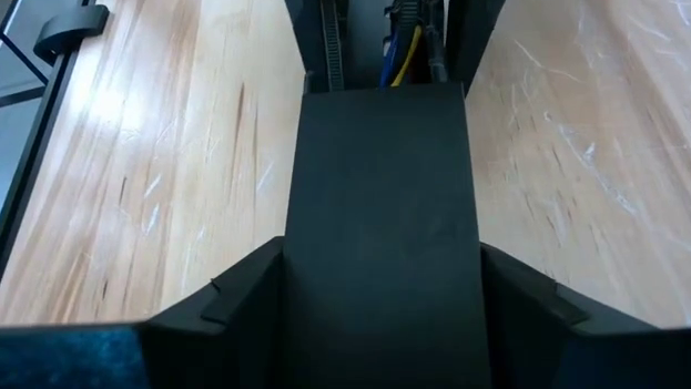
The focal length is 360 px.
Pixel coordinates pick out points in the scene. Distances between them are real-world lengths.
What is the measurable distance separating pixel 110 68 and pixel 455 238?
23.7 cm

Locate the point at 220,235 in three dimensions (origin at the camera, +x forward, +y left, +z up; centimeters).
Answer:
(15.1, 5.3, -1.7)

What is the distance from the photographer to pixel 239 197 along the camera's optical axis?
0.157 metres

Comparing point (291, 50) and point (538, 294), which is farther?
point (291, 50)

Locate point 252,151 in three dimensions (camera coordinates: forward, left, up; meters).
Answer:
(0.166, 0.043, 0.020)

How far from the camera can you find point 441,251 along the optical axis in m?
0.082

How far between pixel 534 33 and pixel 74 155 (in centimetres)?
23.9

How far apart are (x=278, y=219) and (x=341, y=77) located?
0.208 feet

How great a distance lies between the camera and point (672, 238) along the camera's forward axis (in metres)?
0.112

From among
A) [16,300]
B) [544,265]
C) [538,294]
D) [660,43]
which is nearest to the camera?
[538,294]

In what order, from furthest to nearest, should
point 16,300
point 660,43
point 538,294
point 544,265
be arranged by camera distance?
point 16,300
point 660,43
point 544,265
point 538,294

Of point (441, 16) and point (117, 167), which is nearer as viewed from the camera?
point (441, 16)

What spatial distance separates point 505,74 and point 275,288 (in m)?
0.131

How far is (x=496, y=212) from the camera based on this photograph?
0.129m

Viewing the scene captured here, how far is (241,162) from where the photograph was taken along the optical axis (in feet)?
0.541

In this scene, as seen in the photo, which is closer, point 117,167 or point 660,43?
point 660,43

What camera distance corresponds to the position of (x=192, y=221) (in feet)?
0.517

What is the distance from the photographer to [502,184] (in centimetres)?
13.2

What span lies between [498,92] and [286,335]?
0.417 ft

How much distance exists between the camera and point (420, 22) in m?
0.117

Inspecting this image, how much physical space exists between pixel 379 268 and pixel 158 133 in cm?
15.6

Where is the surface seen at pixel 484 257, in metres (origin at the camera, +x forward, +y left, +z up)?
(0.089, -0.034, -0.016)

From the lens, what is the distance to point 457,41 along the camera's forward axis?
0.112 metres
